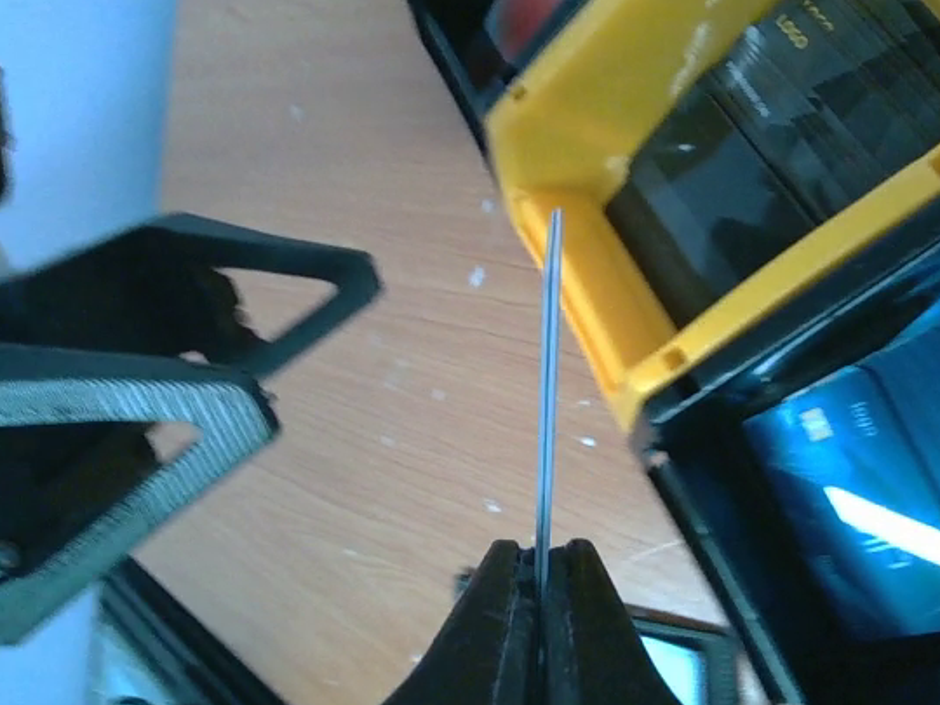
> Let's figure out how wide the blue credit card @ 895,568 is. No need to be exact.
52 millimeters
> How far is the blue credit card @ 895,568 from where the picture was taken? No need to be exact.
230 millimeters
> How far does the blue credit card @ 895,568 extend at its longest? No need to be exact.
88 millimeters
